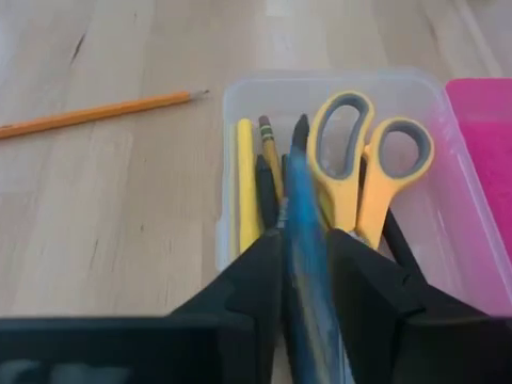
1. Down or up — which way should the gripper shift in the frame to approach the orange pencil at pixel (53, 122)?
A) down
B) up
B)
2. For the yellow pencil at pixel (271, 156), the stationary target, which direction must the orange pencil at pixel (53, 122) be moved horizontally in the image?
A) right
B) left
A)
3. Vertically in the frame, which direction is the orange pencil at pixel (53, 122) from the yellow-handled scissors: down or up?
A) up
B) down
A)
